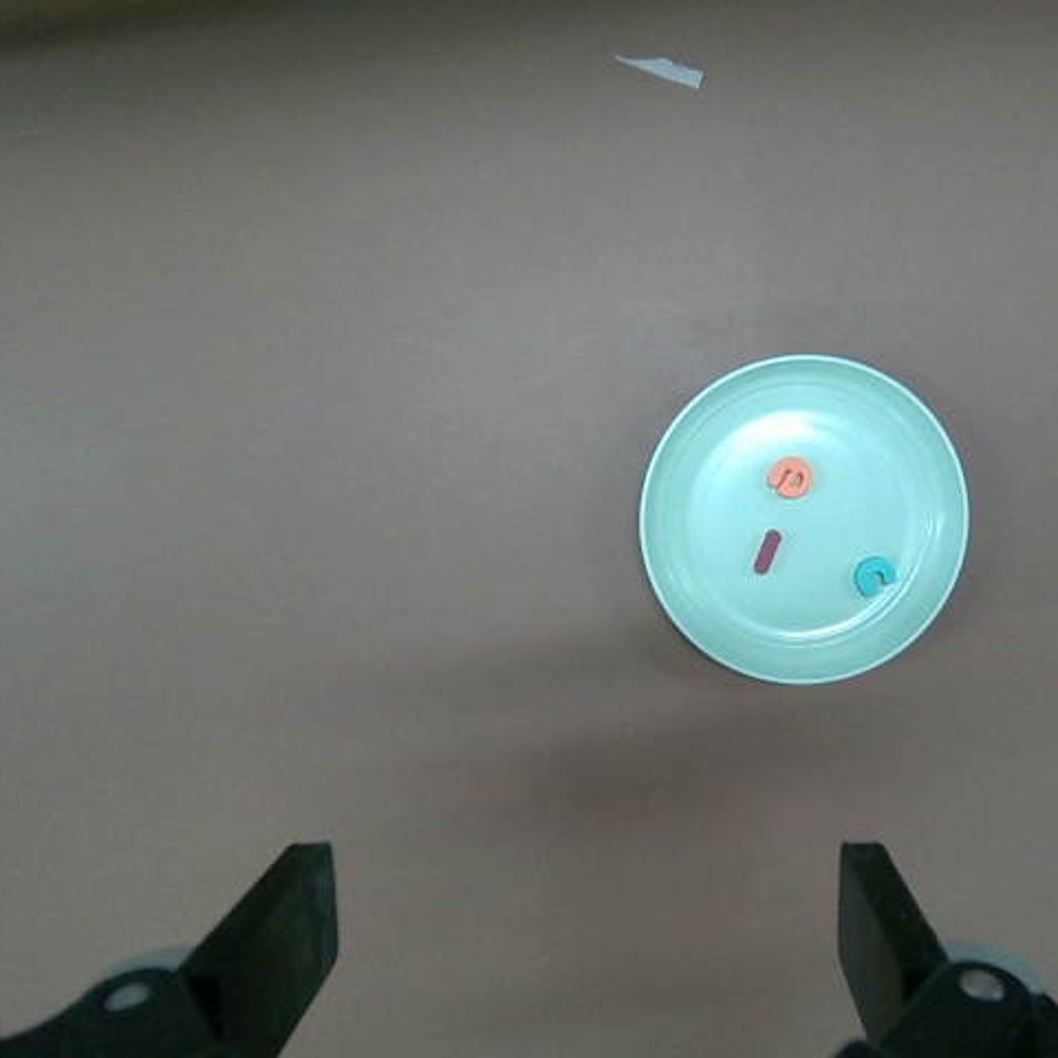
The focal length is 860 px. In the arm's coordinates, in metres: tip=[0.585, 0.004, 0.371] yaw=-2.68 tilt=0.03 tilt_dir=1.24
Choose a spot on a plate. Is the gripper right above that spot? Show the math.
Plate: at (860, 538)
Where the gripper would land: (640, 573)
Offset right in the image ≈ 0.138 m
Offset up in the image ≈ 0.020 m
Image right, in the arm's axes = (cos(yaw), sin(yaw)) = (cos(-2.68), sin(-2.68)) = (-0.895, -0.445)
Image up, in the arm's axes = (-sin(yaw), cos(yaw)) = (0.445, -0.895)
Move = offset right × image right + offset up × image up = 0.138 × (-0.895, -0.445) + 0.020 × (0.445, -0.895) = (-0.115, -0.079) m
Target = tip + move = (0.585, 0.004) + (-0.115, -0.079) = (0.470, -0.075) m
Length of the move = √((-0.115)² + (-0.079)²) = 0.140 m
Lined up (within 0.02 m)? 0.140 ≥ 0.02, so no
